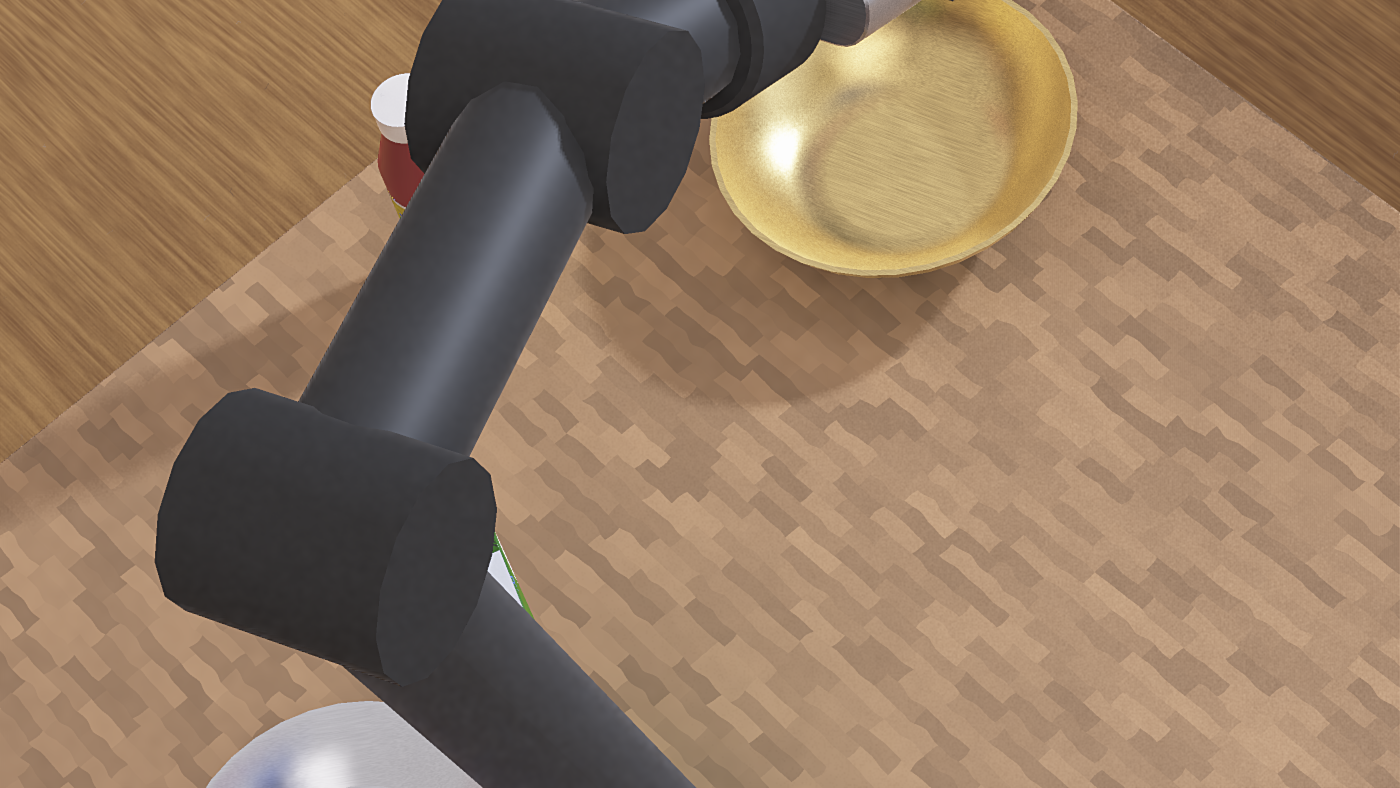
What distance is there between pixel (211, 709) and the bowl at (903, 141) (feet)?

About 1.4 feet, straight-line.

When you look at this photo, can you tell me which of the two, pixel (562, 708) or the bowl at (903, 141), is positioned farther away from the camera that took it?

The bowl at (903, 141) sits farther back.

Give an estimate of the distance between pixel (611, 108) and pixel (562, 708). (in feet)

I'd say 0.6 feet.

